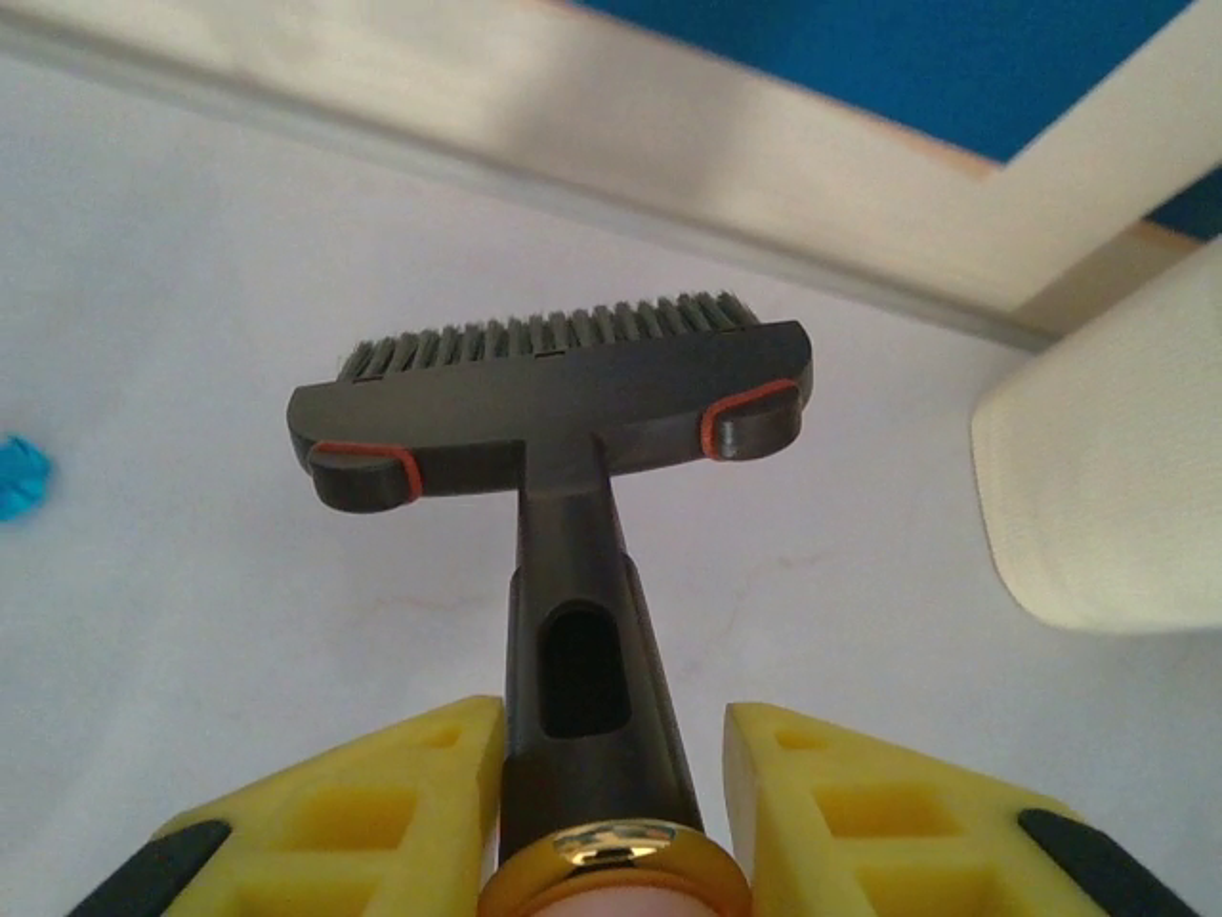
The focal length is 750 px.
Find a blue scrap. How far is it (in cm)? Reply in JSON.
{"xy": [20, 474], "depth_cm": 36.3}
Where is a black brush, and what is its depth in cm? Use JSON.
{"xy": [554, 392], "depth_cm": 19.4}
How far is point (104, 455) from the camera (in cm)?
39.2
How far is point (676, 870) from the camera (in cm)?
7.3
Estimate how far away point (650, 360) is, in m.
0.205
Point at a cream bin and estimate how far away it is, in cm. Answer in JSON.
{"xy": [1108, 478], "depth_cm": 46.1}
